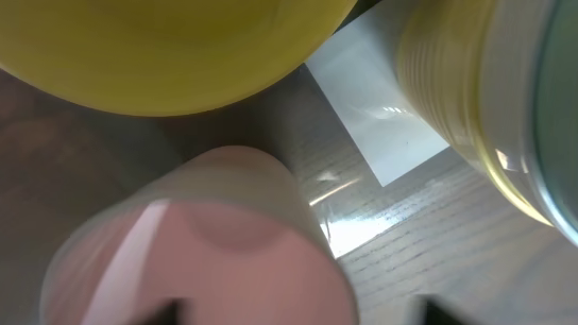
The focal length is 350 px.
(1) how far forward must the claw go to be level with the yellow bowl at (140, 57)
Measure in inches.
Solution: 1.9 inches ahead.
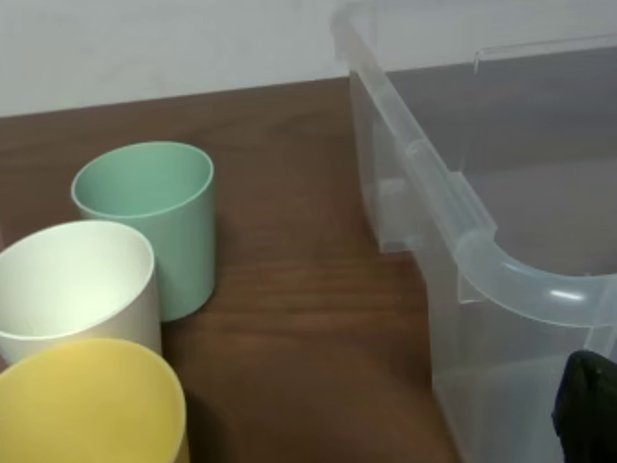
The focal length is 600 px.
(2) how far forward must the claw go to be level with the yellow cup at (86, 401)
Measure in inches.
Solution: 3.7 inches ahead.
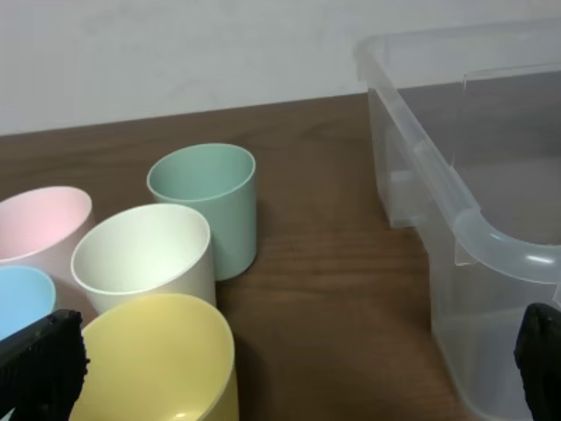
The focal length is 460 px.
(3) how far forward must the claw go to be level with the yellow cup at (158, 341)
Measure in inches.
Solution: 3.7 inches ahead.
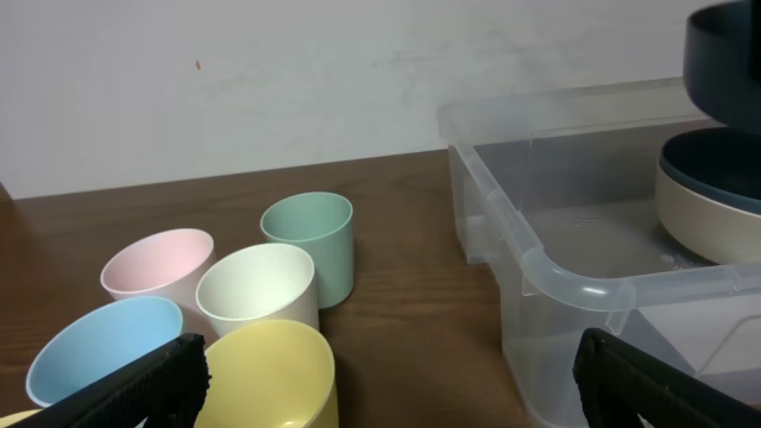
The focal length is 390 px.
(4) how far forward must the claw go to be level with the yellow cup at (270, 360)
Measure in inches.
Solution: 3.7 inches ahead.
